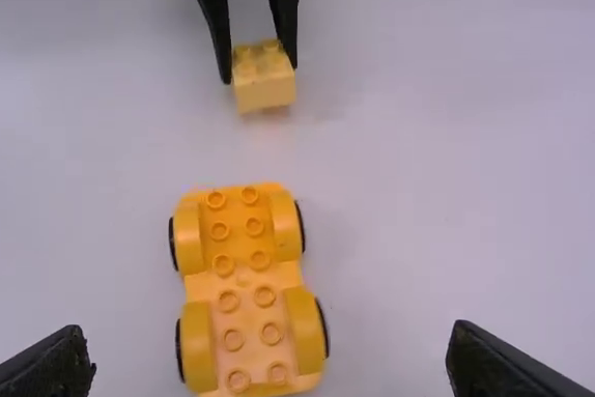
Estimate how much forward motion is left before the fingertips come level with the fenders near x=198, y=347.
4.0 centimeters

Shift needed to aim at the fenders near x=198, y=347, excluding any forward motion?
left 2.6 centimeters, down 4.3 centimeters

